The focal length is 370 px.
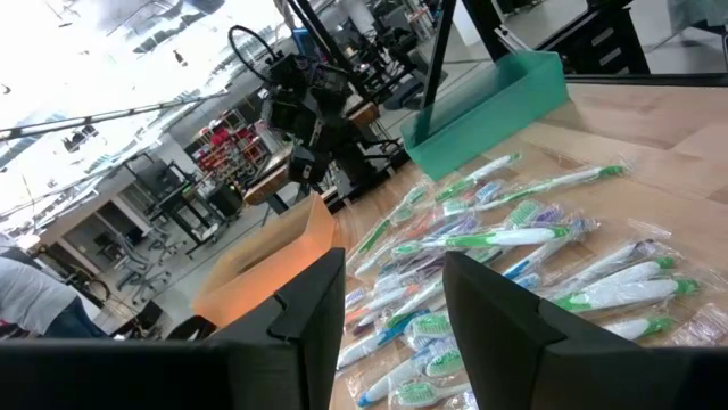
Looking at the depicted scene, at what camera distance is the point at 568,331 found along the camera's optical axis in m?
0.06

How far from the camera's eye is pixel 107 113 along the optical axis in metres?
3.62

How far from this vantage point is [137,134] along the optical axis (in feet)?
12.40

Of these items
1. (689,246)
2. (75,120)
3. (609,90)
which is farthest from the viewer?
(75,120)

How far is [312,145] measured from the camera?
60.7 centimetres

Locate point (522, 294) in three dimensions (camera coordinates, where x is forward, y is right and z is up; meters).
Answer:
(0.076, 0.032, -0.018)

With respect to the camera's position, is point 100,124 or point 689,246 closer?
point 689,246

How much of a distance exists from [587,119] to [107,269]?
4.65m

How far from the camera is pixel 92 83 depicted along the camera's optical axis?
3.52 m

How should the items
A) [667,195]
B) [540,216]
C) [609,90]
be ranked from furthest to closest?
[609,90] > [540,216] > [667,195]

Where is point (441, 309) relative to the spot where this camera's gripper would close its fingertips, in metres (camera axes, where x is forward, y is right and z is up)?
(0.234, 0.060, -0.074)

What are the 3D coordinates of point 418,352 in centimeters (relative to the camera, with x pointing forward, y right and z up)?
(31.2, 4.3, -12.2)

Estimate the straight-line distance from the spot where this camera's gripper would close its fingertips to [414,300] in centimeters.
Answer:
26.0

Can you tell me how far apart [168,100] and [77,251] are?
1.83 m

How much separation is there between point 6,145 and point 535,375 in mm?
4831

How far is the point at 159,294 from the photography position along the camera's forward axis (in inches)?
151.04

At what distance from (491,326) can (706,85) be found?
18.64 inches

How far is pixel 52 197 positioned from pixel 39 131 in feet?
2.13

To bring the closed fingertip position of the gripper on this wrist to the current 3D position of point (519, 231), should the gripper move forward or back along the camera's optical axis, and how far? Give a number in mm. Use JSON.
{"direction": "forward", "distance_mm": 225}

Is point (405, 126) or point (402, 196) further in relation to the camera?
point (405, 126)

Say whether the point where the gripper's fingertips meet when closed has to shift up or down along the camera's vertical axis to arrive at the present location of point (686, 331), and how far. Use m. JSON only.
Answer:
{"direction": "down", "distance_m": 0.051}

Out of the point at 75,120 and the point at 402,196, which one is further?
the point at 75,120

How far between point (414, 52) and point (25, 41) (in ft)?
11.40

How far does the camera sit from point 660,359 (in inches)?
1.52

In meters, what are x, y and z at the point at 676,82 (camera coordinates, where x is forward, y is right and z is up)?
(0.414, 0.351, 0.143)

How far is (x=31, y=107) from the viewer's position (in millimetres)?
3418

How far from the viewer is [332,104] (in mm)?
619
